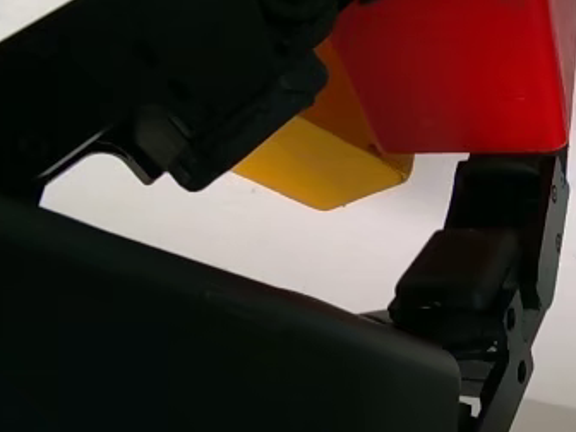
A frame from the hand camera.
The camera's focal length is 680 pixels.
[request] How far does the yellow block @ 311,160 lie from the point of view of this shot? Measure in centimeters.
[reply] Close to 19 centimeters.
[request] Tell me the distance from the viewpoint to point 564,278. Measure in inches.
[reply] Depth: 15 inches.
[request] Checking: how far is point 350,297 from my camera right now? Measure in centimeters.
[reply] 50 centimeters, roughly.
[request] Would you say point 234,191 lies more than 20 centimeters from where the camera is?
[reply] yes
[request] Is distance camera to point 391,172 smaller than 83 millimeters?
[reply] no
